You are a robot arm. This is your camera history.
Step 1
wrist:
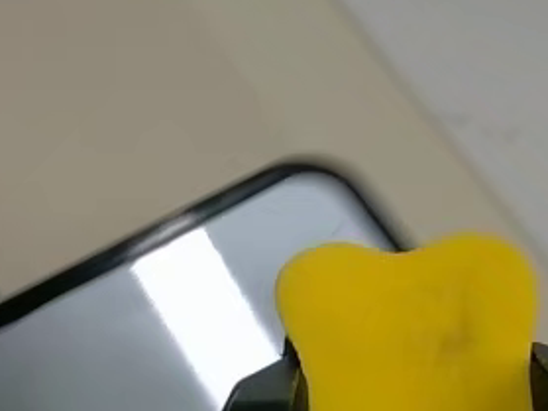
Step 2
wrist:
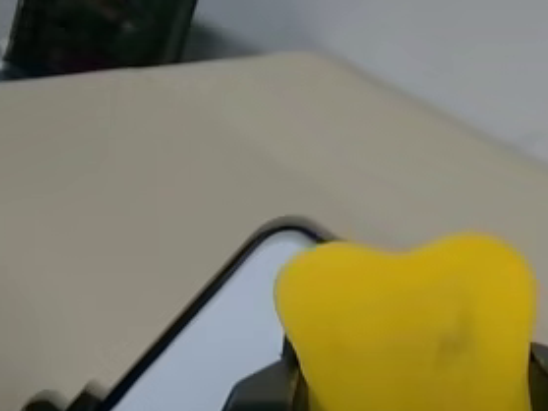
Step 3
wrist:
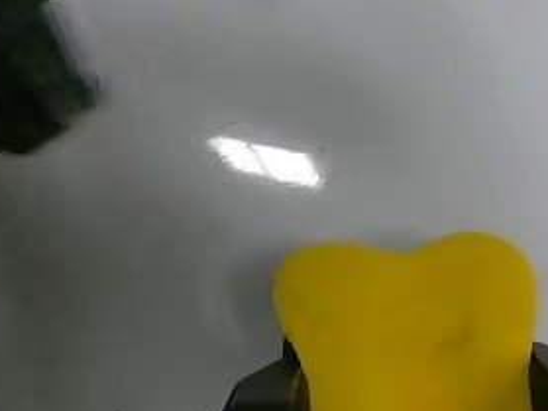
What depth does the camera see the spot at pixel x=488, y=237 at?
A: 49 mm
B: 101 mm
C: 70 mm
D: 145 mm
B
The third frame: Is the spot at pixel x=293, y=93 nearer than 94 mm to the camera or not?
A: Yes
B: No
B
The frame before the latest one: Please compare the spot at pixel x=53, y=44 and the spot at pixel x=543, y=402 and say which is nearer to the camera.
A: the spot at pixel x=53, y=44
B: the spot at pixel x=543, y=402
B
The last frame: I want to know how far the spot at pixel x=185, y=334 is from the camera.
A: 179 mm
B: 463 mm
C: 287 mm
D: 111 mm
D
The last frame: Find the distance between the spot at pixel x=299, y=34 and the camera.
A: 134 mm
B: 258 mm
A
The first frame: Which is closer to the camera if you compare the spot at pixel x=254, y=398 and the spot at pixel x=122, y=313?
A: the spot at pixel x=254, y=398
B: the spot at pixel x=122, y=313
A
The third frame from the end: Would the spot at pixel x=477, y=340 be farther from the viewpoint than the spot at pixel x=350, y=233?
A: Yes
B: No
B
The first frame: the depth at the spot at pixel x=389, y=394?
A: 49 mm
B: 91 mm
B
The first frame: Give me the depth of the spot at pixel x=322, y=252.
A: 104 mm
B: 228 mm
A
